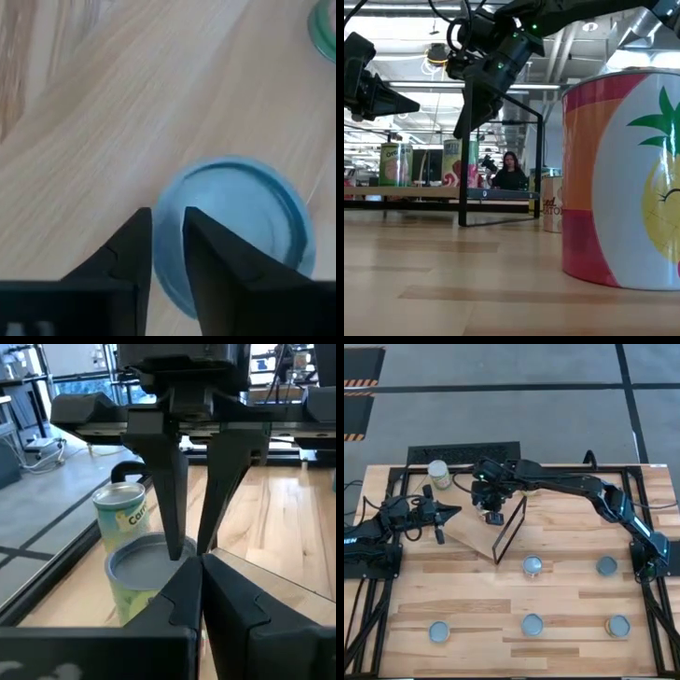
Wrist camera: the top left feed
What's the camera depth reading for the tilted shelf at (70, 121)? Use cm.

Approximately 19.5 cm

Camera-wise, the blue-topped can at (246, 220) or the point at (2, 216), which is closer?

The blue-topped can at (246, 220)

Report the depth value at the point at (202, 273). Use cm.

Approximately 8.3 cm

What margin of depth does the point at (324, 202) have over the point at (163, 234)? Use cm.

Approximately 14.5 cm

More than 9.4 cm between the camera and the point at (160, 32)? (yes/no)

Yes

